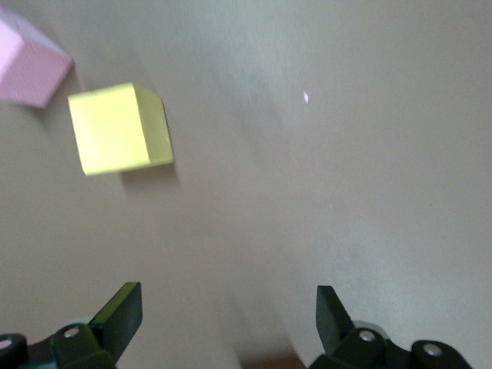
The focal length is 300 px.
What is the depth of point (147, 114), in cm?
25.7
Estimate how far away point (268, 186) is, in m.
0.295
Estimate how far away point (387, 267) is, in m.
0.293
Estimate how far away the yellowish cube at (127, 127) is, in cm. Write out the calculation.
True size ≈ 8.1 cm
Edges: (75, 138), (166, 120)
Size in the image = √((166 − 75)² + (138 − 120)²) = 93 px
Distance from the camera = focal length × true size ÷ size in the image = 300 × 8.1 ÷ 93 = 26.1 cm
